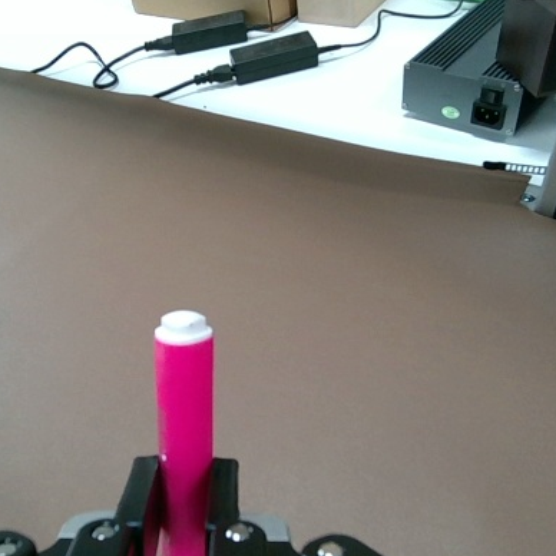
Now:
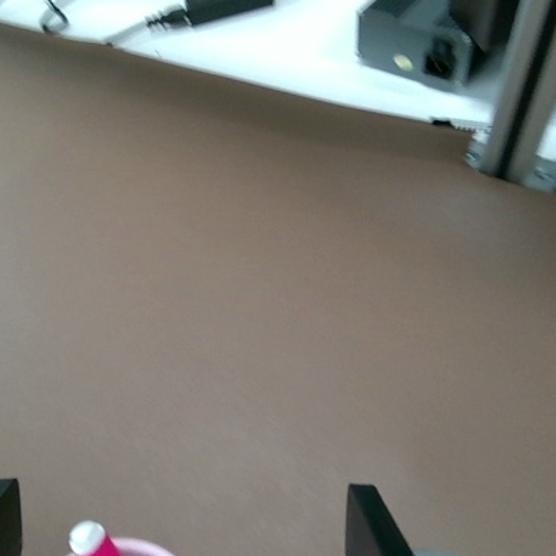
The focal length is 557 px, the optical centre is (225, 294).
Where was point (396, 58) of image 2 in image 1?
[443, 108]
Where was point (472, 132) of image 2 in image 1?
[528, 175]
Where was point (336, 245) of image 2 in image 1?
[389, 285]
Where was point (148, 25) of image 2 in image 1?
[196, 82]
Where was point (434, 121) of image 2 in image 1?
[488, 164]
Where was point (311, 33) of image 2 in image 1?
[356, 88]
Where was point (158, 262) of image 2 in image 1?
[204, 299]
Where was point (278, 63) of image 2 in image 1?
[324, 115]
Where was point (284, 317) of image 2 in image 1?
[336, 355]
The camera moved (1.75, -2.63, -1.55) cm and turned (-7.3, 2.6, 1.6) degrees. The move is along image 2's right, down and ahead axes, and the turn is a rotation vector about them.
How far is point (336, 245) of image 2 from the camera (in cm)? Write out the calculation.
In image 1: (389, 285)
Lens distortion: small
With the camera's turn undone = (389, 285) rotated by (7.3, -2.6, -1.6) degrees = (362, 210)
Disparity in y = 210 - 245 = -35 px
Pixels from centre = 210 - 294 = -84 px
Depth = (focal length * move down - pixels from centre * move ahead) / disparity = (557 * (-2.63) - (-84) * (-1.55)) / (-35) = (-1464.91 - 130.2) / (-35) = -1595.11 / (-35) = 45.6 cm
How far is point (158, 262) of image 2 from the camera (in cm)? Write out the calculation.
In image 1: (204, 299)
Lens distortion: small
With the camera's turn undone = (204, 299) rotated by (7.3, -2.6, -1.6) degrees = (178, 229)
Disparity in y = 229 - 262 = -33 px
Pixels from centre = 229 - 294 = -65 px
Depth = (focal length * move down - pixels from centre * move ahead) / disparity = (557 * (-2.63) - (-65) * (-1.55)) / (-33) = (-1464.91 - 100.75) / (-33) = -1565.66 / (-33) = 47.4 cm
